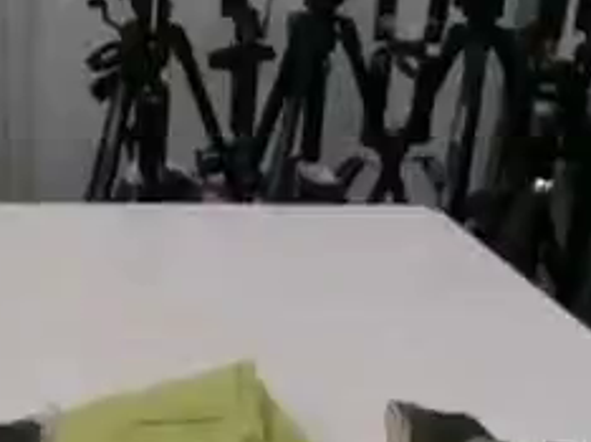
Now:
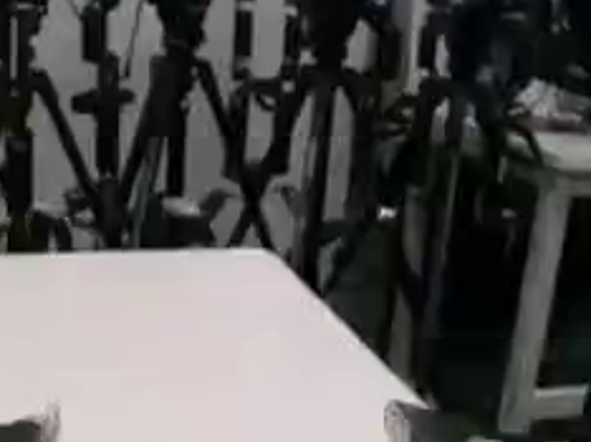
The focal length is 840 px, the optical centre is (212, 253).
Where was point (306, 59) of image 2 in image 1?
[456, 18]
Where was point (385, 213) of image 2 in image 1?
[541, 185]
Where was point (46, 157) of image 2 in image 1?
[180, 115]
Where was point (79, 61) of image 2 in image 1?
[217, 17]
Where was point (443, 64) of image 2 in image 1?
out of view
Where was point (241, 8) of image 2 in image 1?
out of view
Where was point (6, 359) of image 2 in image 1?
[158, 310]
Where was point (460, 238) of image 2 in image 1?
out of view
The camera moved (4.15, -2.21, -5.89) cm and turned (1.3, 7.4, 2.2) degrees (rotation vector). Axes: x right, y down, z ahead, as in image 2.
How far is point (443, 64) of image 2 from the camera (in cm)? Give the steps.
In image 1: out of view, so can't triangulate
Depth by eye: about 159.6 cm
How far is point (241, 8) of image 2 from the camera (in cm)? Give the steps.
In image 1: out of view, so can't triangulate
Depth by eye: about 145.9 cm
